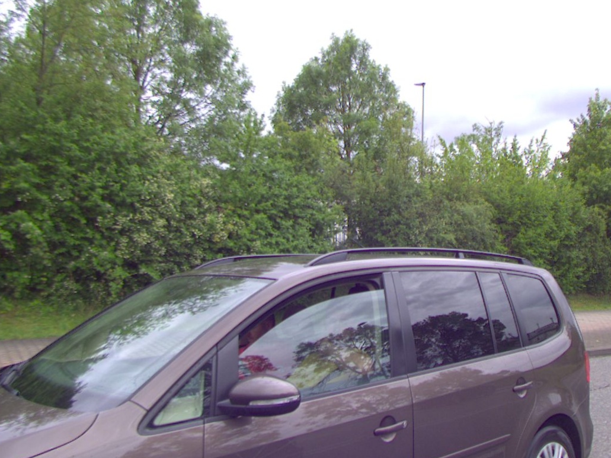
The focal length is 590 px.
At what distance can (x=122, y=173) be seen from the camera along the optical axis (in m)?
13.8

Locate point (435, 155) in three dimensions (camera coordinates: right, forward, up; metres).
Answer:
(4.98, 22.20, 2.68)

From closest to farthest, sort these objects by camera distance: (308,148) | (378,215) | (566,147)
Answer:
(308,148) → (378,215) → (566,147)

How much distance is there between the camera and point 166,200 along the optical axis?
45.7 feet

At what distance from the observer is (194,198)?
14.9 m

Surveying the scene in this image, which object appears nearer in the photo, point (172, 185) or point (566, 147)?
point (172, 185)

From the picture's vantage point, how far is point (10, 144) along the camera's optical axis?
13.0 metres

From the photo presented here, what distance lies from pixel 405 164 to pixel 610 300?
11.7 metres

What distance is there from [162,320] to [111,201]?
11403 millimetres

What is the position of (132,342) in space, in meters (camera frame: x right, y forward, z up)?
(-0.98, 3.44, -0.62)

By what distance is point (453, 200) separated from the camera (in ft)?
68.5

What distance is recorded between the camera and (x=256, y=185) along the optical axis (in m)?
15.4

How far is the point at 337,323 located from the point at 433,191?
17629mm

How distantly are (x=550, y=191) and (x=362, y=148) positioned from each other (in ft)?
31.2

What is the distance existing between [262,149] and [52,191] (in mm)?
5453

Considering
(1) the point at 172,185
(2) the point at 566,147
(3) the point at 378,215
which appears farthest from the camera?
(2) the point at 566,147

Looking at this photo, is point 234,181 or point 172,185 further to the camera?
point 234,181

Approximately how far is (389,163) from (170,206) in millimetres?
8329

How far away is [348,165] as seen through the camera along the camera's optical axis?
21945 mm

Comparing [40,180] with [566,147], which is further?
[566,147]

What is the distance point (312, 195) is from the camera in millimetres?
17717

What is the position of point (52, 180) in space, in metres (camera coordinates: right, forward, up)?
(-5.34, 13.25, 0.97)

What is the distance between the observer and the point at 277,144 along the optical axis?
1786 centimetres
